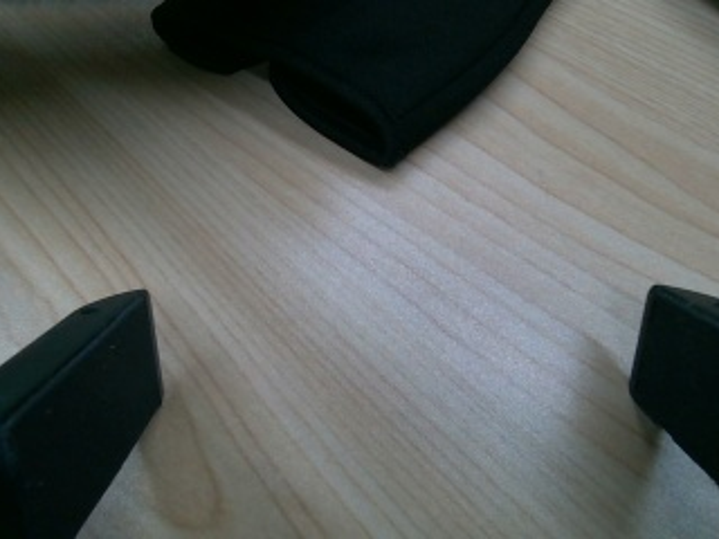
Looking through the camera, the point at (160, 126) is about 5.0 inches away.
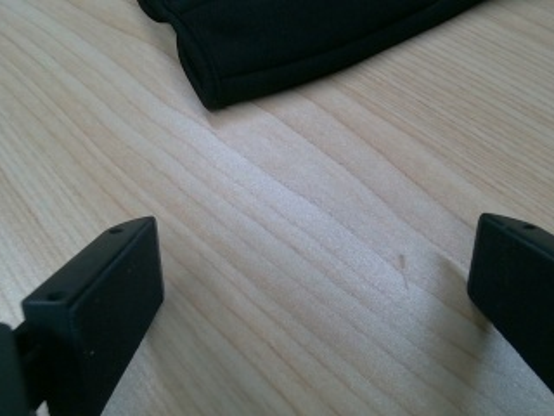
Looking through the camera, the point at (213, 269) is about 4.1 inches away.
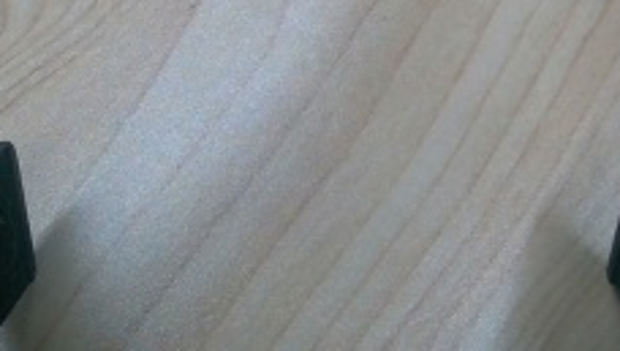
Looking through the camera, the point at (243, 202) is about 3.9 inches away.
